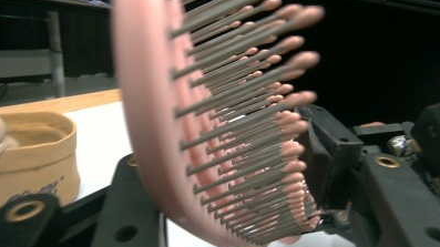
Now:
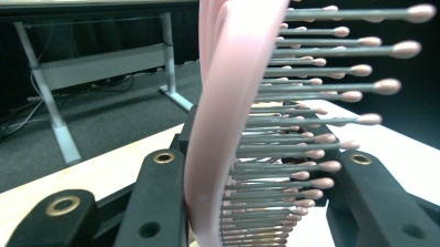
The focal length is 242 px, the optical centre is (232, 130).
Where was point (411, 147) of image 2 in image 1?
hidden
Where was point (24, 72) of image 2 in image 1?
out of view
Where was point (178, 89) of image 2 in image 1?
hidden
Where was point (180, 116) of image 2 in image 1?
hidden
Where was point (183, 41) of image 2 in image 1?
[78, 52]
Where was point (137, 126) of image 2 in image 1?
hidden
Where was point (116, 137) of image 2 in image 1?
out of view
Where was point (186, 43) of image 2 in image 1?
[82, 55]
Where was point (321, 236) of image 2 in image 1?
hidden
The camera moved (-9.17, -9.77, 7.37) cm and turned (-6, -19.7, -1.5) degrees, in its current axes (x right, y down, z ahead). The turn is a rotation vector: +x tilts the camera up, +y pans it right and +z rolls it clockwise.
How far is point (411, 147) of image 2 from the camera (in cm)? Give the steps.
Same point in image 1: hidden, so can't triangulate
Depth by eye ≈ 40.1 cm
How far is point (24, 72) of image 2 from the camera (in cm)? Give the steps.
Same point in image 1: out of view, so can't triangulate
Depth by eye ≈ 131.9 cm
